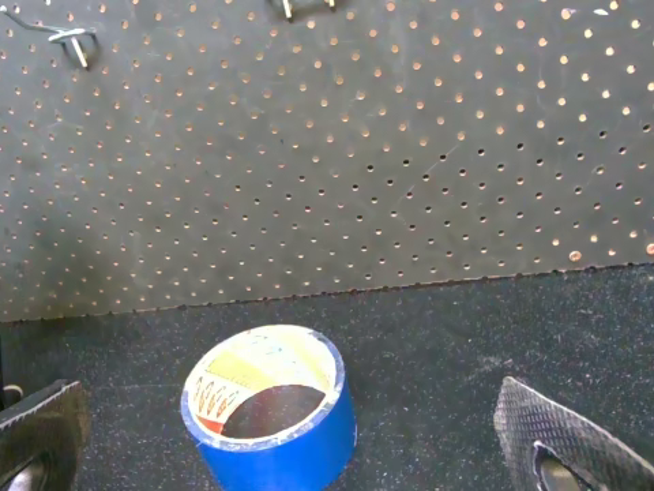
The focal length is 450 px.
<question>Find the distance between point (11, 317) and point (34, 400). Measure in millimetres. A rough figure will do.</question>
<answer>439 millimeters</answer>
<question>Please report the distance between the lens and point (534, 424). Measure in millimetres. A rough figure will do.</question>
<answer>87 millimeters</answer>
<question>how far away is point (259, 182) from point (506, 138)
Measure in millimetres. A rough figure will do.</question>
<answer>178 millimeters</answer>
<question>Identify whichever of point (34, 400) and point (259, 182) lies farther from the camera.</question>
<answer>point (259, 182)</answer>
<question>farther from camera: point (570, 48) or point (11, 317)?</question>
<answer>point (11, 317)</answer>
